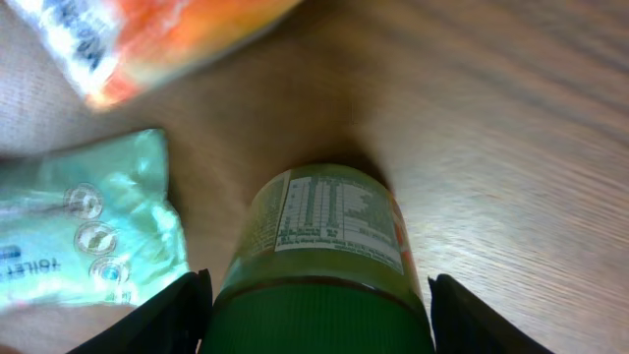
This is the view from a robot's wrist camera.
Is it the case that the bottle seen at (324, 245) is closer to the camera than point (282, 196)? Yes.
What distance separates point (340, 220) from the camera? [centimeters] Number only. 9.1
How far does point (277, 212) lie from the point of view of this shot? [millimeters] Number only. 98
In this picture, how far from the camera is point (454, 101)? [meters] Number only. 0.114
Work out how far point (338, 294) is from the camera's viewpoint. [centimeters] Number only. 7.1
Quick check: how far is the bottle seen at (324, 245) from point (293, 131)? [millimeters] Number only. 56
